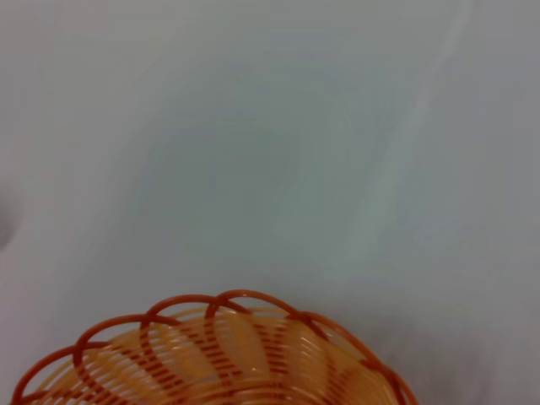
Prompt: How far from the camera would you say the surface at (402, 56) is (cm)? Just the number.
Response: 31.4

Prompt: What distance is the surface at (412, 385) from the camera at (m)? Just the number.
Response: 0.227

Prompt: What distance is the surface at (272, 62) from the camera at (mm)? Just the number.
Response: 339

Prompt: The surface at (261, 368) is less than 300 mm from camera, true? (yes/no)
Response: Yes

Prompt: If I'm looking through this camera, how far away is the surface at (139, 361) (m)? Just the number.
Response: 0.230

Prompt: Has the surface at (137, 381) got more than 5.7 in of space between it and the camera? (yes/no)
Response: Yes

